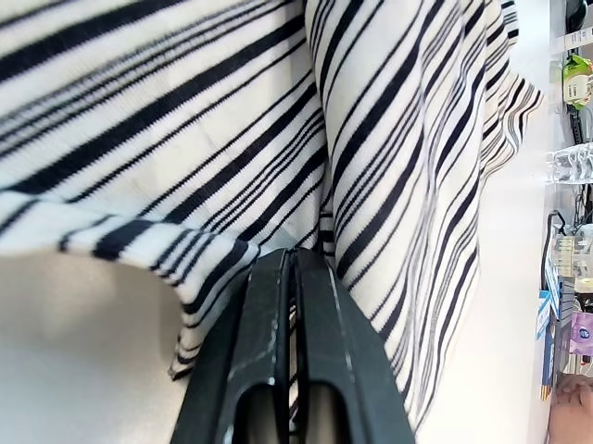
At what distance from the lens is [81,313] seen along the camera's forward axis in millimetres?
70

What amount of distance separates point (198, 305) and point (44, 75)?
0.204 ft

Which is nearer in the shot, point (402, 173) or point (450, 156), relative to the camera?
point (402, 173)

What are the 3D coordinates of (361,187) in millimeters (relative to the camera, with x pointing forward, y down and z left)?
(88, -16, -21)

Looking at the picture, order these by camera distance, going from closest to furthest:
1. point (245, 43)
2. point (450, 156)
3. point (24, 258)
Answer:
point (24, 258) → point (245, 43) → point (450, 156)

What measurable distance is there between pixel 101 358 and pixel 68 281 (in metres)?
0.022

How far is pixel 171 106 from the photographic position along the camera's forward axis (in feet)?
0.241

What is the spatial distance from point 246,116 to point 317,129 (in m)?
0.026

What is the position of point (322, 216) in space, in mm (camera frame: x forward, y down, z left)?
(103, -8, -10)

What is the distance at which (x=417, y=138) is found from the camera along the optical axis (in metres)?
0.088

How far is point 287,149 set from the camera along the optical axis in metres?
0.096

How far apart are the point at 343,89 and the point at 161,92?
2.01 inches

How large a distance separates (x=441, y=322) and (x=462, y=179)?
0.078 meters

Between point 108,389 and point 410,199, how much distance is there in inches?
4.02

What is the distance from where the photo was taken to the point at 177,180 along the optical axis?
7.6 cm

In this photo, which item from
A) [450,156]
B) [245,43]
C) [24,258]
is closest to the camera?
[24,258]

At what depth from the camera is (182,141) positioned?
7.6 cm

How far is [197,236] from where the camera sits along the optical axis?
0.251ft

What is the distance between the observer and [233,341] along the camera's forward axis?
0.060 metres

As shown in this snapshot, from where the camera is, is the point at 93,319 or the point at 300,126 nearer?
the point at 93,319

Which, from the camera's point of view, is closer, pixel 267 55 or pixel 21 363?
pixel 21 363

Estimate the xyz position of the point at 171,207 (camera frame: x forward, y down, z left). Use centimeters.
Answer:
(7.6, -0.9, 3.3)

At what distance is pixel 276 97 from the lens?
0.092 metres
